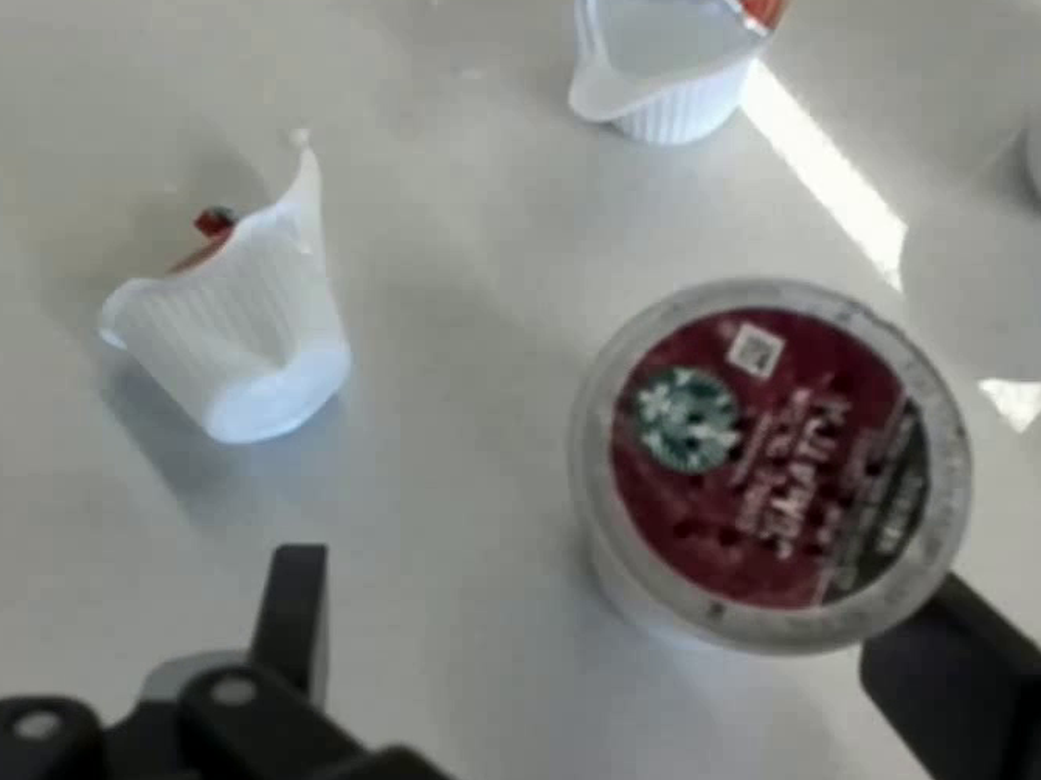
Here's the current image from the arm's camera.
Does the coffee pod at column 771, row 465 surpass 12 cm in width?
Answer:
No
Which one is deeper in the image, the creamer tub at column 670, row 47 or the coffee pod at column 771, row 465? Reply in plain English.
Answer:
I think the creamer tub.
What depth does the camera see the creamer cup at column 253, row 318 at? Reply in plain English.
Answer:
Estimated at 19 cm.
